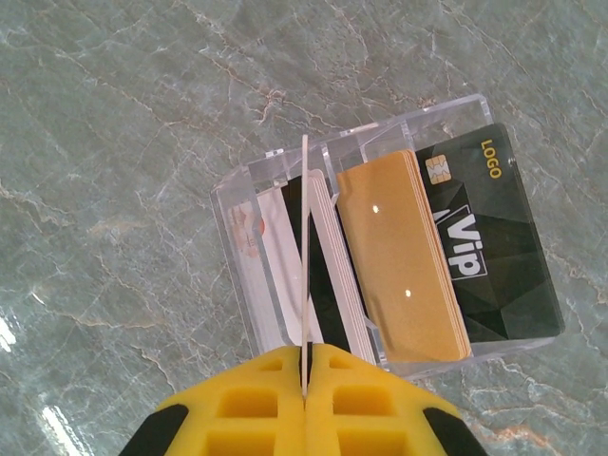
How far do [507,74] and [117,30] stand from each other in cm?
22.3

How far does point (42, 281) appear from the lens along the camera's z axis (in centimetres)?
17.9

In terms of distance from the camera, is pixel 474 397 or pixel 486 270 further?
pixel 474 397

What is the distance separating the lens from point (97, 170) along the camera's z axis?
0.612ft

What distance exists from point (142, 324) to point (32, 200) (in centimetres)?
8.1

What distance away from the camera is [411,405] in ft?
0.209

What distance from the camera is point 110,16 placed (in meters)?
0.193

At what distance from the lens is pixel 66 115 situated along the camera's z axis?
186mm

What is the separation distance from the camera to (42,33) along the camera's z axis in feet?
0.617

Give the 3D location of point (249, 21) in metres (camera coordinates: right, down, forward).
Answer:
(-0.027, -0.114, 0.203)

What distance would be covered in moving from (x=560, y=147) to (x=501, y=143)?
0.376ft

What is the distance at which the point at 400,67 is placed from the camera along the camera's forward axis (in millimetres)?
214

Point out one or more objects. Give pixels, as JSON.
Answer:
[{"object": "white card", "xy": [304, 238]}, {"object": "clear box", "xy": [249, 185]}]

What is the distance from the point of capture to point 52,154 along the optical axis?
0.604 ft

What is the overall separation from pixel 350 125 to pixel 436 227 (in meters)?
0.079

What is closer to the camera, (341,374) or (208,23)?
(341,374)

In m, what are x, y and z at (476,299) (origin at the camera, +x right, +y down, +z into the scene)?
(0.073, 0.029, 0.154)

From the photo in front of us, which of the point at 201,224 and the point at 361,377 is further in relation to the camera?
the point at 201,224
